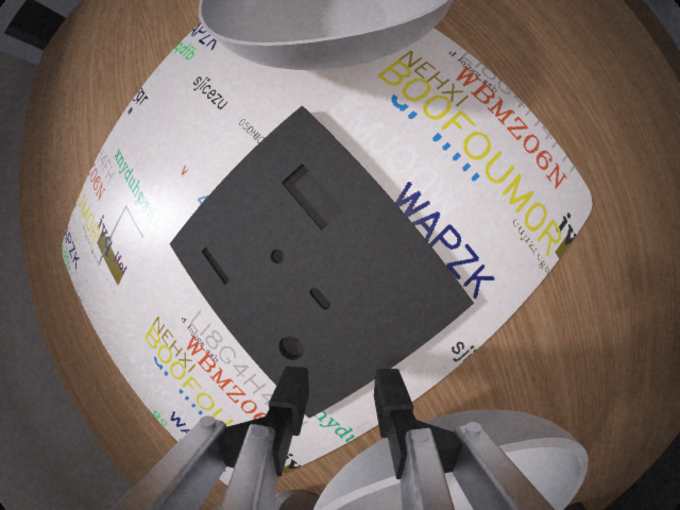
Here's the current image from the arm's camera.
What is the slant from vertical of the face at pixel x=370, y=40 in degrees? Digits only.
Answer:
2
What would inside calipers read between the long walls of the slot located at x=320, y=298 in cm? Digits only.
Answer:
0.5
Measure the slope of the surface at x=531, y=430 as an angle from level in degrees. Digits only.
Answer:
87
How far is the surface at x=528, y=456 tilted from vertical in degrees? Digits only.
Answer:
40
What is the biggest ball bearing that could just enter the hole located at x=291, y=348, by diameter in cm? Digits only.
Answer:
1.4
